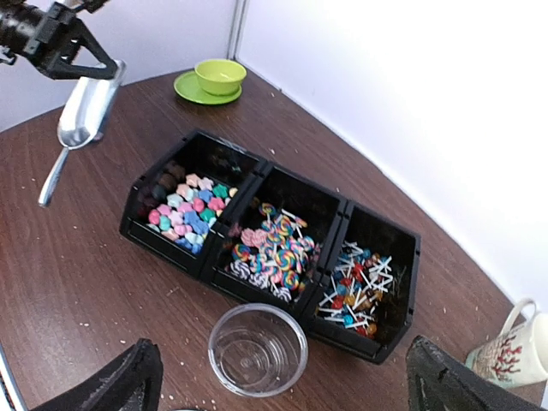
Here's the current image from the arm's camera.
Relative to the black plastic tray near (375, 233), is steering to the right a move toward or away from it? toward
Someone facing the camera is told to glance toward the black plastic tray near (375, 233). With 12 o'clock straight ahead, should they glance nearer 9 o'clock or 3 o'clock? 9 o'clock
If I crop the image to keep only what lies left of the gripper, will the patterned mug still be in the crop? no
